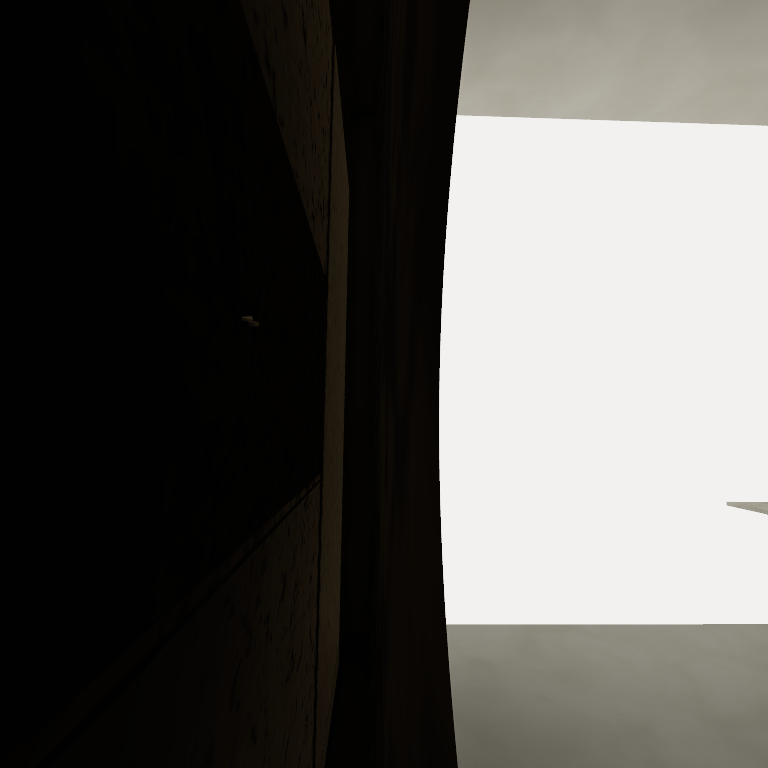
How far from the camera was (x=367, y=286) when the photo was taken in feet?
6.677

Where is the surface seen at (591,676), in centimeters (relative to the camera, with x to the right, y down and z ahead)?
(79.9, 112.6, 159.8)

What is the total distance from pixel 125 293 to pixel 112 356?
32 millimetres

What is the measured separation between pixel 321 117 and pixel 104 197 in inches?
33.66

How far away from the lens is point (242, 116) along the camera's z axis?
362 mm

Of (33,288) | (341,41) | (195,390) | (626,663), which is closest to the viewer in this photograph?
(33,288)

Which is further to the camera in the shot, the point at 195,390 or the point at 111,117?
the point at 195,390

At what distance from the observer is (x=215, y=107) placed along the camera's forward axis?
0.988ft

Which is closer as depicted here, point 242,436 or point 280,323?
point 242,436

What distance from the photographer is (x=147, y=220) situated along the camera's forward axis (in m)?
0.213

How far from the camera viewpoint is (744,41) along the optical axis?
1717 mm

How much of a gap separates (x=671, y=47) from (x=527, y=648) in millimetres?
2629

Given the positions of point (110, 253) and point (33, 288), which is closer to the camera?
point (33, 288)

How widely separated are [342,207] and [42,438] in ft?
4.895

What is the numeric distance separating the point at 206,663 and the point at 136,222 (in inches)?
11.72

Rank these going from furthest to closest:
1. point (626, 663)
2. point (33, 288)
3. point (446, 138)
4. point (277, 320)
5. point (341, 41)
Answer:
point (626, 663) > point (341, 41) > point (277, 320) > point (33, 288) > point (446, 138)

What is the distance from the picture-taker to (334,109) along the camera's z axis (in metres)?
1.152

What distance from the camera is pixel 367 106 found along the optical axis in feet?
6.859

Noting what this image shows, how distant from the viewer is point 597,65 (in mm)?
1839

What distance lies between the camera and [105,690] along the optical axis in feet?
0.607

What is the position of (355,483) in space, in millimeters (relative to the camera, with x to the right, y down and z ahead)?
(-133, 464, 1936)

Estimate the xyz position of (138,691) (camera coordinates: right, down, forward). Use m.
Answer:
(-0.125, 0.157, 0.212)

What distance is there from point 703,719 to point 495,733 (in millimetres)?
709
